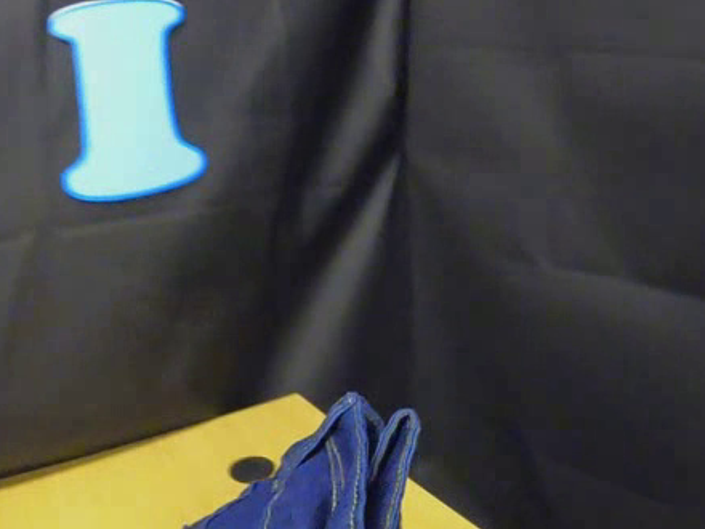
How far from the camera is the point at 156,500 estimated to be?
362 millimetres

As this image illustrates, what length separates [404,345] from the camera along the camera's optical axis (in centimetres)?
62.3

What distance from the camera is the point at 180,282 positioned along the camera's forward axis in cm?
45.3

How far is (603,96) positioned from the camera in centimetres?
43.7

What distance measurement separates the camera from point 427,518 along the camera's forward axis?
345 mm

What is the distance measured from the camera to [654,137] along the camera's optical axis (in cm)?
40.9

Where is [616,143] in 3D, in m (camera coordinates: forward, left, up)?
(0.435, -0.249, 0.141)

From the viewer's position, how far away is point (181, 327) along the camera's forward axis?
1.519ft

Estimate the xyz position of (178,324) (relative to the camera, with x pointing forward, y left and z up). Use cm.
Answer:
(46.1, 16.3, -6.1)

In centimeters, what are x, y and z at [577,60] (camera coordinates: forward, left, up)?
(44.9, -22.6, 24.4)

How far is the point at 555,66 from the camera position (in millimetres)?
466

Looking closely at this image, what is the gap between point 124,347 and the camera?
42.7 centimetres
